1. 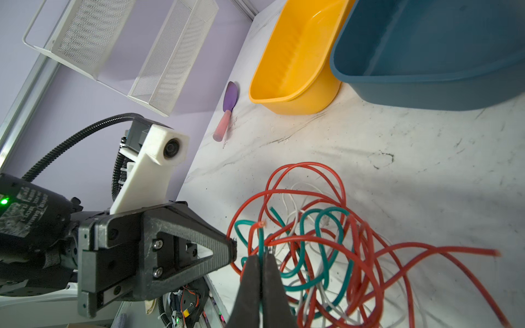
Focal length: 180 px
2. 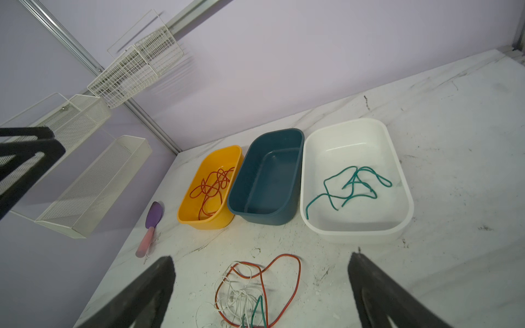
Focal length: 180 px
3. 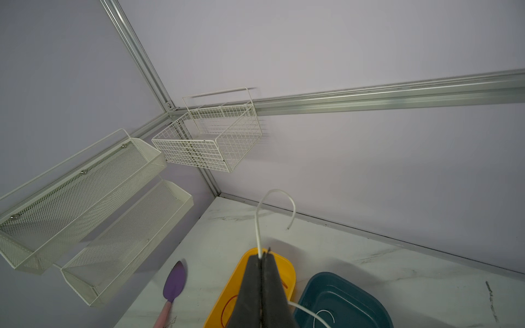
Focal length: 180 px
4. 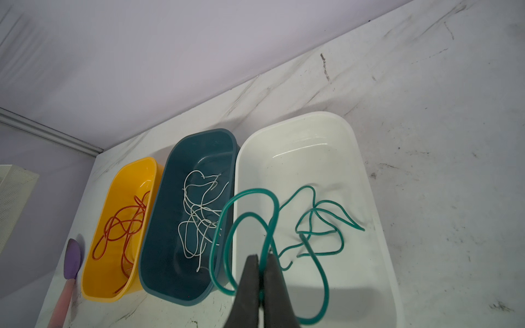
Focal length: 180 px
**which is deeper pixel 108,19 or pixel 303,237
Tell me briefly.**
Pixel 108,19 is the more distant one.

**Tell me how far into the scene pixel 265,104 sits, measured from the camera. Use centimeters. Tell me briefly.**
I'd say 38.7cm.

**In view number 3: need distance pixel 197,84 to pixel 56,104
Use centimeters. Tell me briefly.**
Around 34.4cm.

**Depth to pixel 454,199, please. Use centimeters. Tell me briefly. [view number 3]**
Pixel 454,199 sits about 36.8cm away.

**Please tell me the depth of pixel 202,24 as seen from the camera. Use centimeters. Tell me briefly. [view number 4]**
36.0cm from the camera.

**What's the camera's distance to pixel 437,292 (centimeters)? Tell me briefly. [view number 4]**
I'd say 18.3cm.

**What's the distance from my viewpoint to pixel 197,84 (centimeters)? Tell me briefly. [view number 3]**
Approximately 55.0cm.

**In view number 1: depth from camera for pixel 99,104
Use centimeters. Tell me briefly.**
50.1cm.

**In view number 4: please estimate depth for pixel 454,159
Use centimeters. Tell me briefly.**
It's about 21.4cm away.

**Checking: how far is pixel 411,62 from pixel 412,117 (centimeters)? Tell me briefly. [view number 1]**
Approximately 6.8cm.

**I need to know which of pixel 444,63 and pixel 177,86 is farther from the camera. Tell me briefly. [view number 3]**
The more distant is pixel 177,86.

